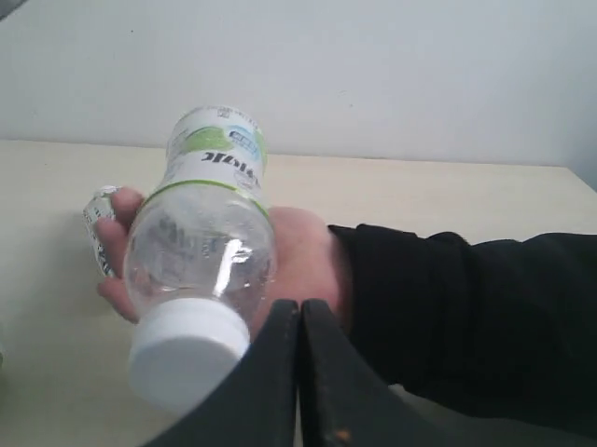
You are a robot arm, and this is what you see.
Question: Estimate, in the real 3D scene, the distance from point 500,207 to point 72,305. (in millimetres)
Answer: 504 millimetres

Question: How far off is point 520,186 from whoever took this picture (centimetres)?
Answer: 64.8 centimetres

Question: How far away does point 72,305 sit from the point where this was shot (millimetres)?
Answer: 405 millimetres

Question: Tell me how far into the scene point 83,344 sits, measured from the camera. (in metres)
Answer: 0.369 metres

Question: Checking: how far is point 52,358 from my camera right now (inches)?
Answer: 14.0 inches

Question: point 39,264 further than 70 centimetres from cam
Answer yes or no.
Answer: no

